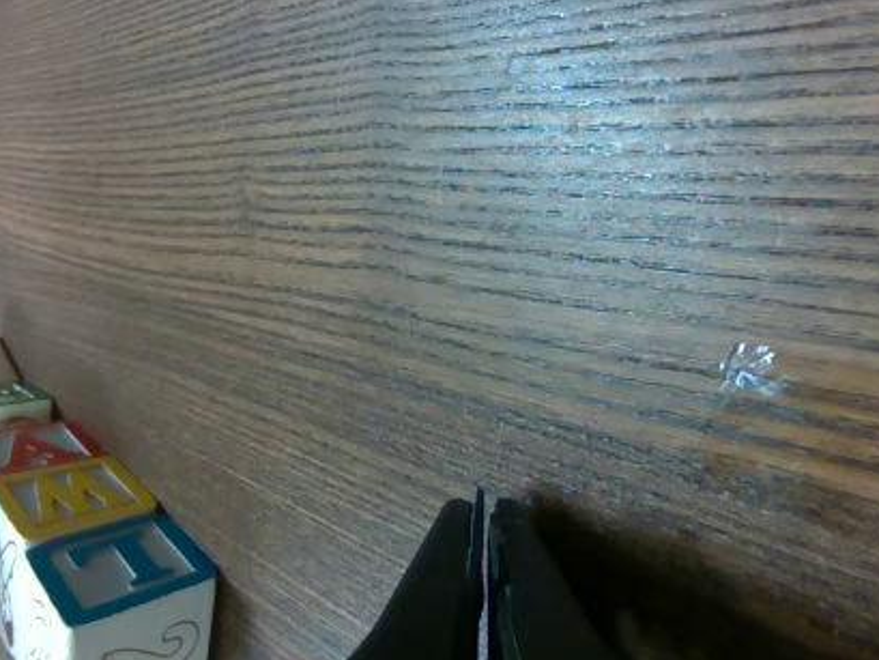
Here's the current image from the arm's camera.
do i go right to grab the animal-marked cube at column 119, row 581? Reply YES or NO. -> NO
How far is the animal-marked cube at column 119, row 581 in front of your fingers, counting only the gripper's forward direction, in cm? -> 3.2
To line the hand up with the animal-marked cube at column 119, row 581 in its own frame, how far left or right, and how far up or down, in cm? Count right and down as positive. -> (-7.7, 4.7)
